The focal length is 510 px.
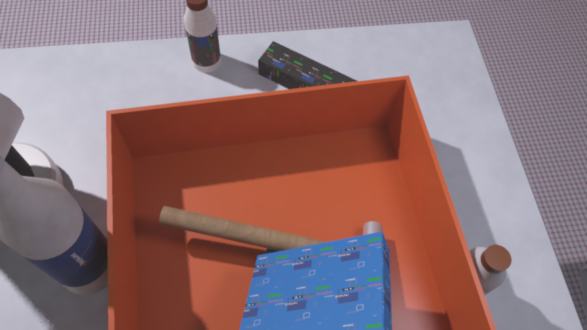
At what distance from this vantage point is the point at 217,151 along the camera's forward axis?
2.500ft

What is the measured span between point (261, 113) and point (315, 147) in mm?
111

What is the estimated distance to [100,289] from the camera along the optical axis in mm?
659

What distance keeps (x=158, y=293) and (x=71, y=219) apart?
190 mm

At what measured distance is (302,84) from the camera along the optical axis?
0.794 metres

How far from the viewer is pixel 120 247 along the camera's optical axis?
0.600 m

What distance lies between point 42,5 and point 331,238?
1.728 metres

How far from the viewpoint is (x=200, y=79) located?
2.706 feet

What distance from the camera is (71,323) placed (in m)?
0.643

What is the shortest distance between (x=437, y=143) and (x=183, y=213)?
1.306 ft

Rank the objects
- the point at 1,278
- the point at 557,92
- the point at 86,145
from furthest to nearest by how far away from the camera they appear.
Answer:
1. the point at 557,92
2. the point at 86,145
3. the point at 1,278

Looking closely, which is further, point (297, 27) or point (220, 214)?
point (297, 27)

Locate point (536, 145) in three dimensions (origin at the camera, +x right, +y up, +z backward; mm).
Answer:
(827, 66, -1745)

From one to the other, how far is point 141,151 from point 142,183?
0.046 m

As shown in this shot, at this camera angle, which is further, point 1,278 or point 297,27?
point 297,27

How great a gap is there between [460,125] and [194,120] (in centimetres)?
41.2

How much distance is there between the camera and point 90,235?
1.865 feet

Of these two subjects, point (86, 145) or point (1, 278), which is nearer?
point (1, 278)

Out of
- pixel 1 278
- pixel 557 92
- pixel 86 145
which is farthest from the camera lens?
pixel 557 92

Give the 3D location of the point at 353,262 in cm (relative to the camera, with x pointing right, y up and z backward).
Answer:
(6.5, -10.6, -55.8)

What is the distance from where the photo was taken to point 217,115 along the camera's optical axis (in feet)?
2.268

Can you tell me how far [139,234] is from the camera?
698 millimetres

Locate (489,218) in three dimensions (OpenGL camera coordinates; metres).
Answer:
(0.281, -0.076, -0.735)
